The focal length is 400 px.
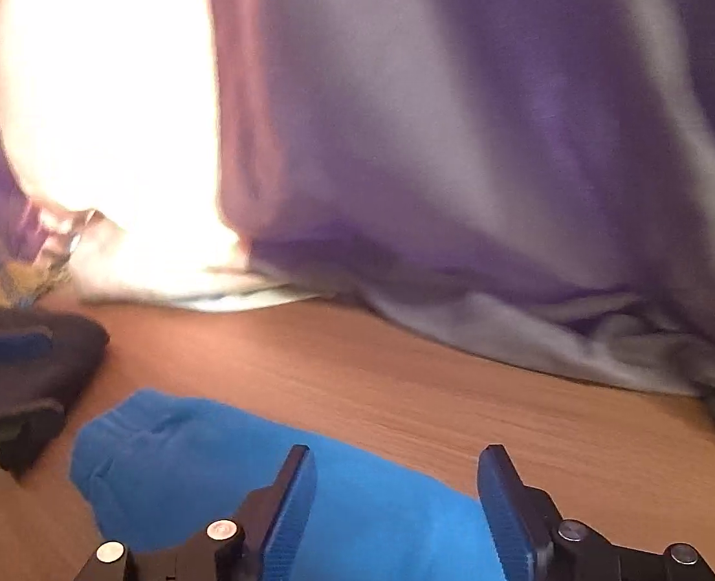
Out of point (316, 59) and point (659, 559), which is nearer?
point (659, 559)

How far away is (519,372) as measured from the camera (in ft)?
0.995

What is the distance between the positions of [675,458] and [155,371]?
0.459 meters

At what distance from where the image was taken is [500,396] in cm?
28.6

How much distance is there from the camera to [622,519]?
181mm

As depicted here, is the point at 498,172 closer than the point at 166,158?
Yes

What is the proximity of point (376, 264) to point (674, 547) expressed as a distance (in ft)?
1.079

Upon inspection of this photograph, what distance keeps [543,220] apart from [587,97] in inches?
4.07

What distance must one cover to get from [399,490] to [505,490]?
0.156 metres

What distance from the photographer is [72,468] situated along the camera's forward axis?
23.1 cm

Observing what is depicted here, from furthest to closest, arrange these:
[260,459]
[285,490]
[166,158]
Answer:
[166,158]
[260,459]
[285,490]

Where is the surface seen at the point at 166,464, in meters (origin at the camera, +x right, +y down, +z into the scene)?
(-0.131, 0.110, 0.227)

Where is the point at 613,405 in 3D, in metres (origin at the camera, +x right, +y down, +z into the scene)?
(0.203, 0.087, 0.261)

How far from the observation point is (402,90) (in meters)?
0.221

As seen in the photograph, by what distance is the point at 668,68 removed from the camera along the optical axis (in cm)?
13.0

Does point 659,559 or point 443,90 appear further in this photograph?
point 443,90

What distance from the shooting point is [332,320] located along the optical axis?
1.259 ft

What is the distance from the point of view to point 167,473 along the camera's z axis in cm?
22.2

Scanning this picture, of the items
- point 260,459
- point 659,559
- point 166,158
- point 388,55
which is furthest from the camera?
point 166,158

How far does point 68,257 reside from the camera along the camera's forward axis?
1.927 feet

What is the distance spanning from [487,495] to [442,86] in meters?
0.225

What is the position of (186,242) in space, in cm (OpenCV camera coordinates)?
(-20.9, -6.3, 45.4)

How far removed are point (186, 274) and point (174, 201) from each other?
0.088 meters
